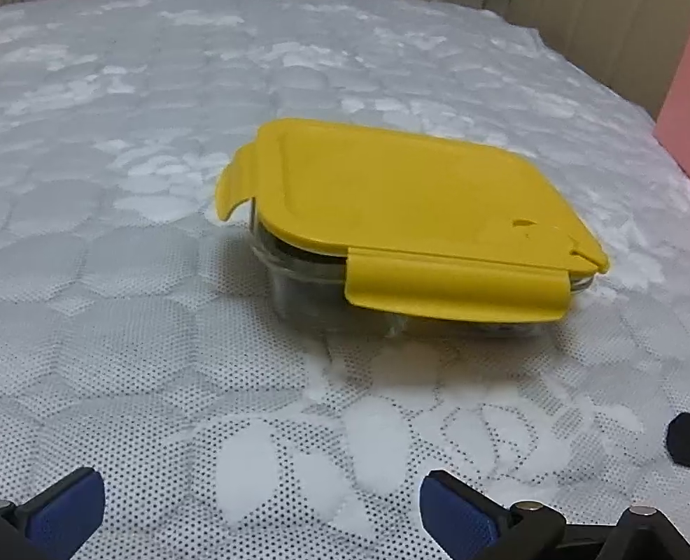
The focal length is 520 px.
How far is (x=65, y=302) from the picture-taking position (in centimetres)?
27.0

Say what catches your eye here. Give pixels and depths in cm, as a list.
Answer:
- padded headboard (602, 19): 95.5 cm
- yellow lid (407, 214): 26.4 cm
- white patterned bedspread (15, 251): 29.8 cm

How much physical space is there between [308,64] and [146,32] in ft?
0.982

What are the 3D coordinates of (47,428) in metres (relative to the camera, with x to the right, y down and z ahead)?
(-0.137, 0.067, 0.207)

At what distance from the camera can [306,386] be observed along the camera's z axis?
25.2cm

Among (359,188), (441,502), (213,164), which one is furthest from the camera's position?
(213,164)

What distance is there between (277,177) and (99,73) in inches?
17.90

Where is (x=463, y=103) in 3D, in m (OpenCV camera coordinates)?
(0.151, -0.219, 0.613)

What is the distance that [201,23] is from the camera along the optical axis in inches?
31.03

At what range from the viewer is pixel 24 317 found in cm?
25.6

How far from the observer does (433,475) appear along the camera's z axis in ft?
0.442

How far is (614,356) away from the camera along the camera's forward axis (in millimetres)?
307

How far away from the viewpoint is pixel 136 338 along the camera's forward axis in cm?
25.8

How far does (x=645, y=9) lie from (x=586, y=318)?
89.1cm

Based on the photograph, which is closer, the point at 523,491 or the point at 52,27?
the point at 523,491

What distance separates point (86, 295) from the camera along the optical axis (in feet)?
0.909

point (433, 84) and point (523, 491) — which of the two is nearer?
point (523, 491)

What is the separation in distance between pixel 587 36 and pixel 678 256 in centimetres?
82.1
